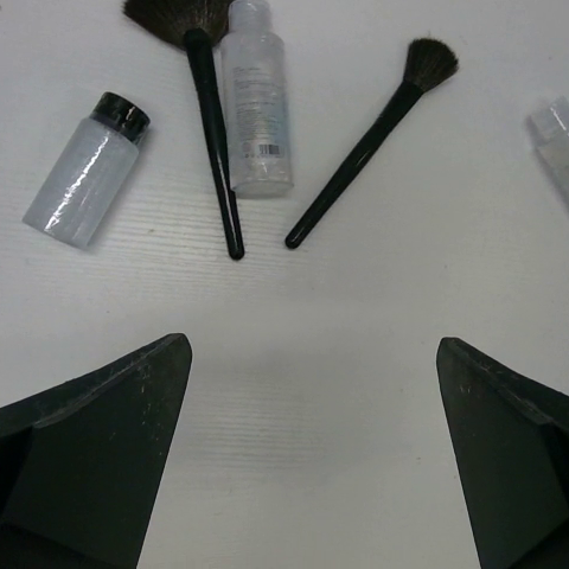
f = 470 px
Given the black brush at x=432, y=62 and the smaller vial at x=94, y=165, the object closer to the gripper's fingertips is the smaller vial.
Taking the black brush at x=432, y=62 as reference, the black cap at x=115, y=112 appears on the left side in the photo.
